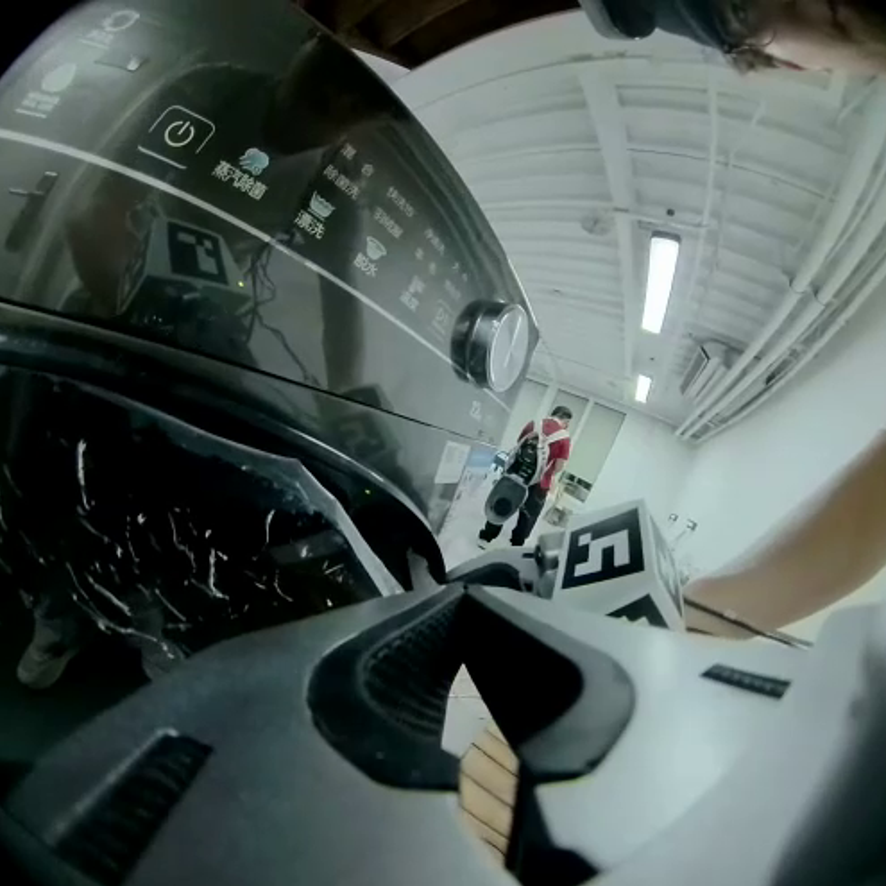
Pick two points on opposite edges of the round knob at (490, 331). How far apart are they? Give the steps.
True span ≈ 5.9 cm
Opposite edges: (485, 388), (493, 301)
Apparent span = √((493 − 485)² + (388 − 301)²) = 87 px
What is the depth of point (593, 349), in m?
3.707
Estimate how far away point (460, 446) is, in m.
0.216
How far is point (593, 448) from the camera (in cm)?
473.1
